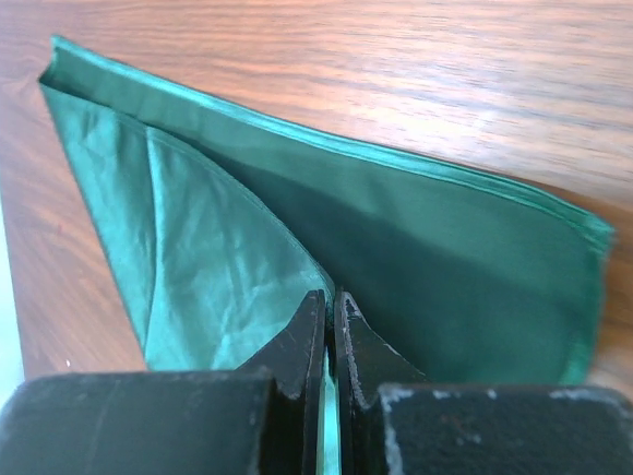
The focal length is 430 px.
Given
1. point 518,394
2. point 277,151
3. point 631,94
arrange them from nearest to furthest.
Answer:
point 518,394 < point 631,94 < point 277,151

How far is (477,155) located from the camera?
0.158 m

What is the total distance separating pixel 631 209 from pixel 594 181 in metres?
0.014

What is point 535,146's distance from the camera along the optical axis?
14.4 centimetres

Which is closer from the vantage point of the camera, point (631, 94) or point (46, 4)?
point (631, 94)

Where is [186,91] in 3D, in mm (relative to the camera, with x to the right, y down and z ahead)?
(-82, -93, 277)

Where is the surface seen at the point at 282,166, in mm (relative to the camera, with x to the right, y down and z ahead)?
(-18, -37, 229)

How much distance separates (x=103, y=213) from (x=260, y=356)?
33.8 centimetres

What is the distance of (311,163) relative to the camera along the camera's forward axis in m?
0.214

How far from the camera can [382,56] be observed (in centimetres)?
17.9

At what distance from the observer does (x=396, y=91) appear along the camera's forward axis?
17.7cm

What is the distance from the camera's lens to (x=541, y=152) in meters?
0.143

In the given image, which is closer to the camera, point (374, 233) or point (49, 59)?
point (374, 233)

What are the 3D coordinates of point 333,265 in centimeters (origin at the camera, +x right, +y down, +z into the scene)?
(0.9, 1.4, 21.6)

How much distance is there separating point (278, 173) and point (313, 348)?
152 millimetres

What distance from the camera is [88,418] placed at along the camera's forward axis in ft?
0.106

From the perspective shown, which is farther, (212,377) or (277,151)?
(277,151)

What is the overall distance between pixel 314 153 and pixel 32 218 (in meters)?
0.503

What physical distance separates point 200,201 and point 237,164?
45 millimetres

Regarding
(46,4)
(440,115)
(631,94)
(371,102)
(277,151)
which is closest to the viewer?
(631,94)

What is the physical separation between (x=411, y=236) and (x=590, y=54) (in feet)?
0.292

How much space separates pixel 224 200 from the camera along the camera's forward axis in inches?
10.45

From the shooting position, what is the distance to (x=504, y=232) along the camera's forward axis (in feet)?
0.509
